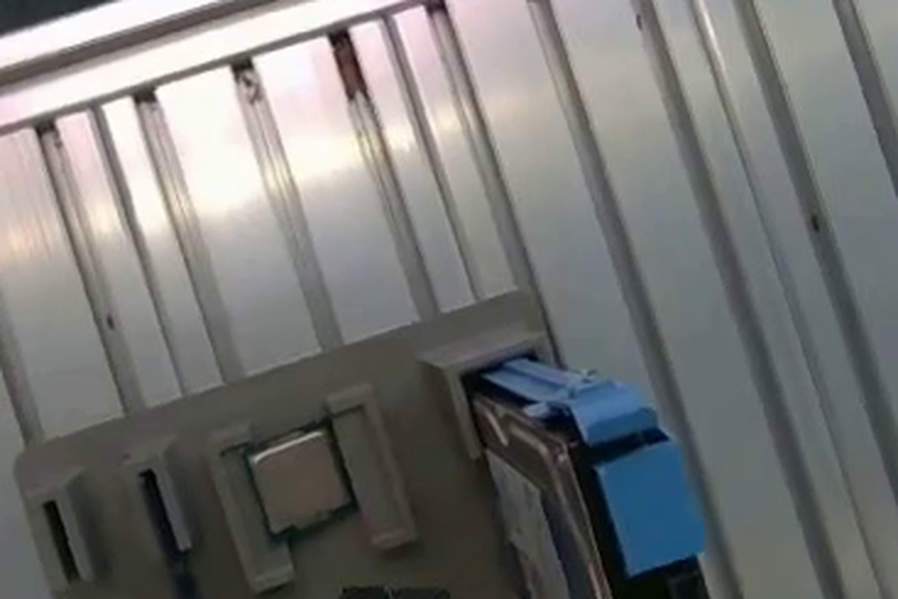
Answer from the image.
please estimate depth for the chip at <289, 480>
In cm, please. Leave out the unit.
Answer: 35.7
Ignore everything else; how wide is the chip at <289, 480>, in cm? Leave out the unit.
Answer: 3.3
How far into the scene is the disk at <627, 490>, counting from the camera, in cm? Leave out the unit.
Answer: 21.9
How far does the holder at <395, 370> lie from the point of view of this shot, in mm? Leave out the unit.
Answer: 369
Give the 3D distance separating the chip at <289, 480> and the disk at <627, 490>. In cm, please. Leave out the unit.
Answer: 16.3
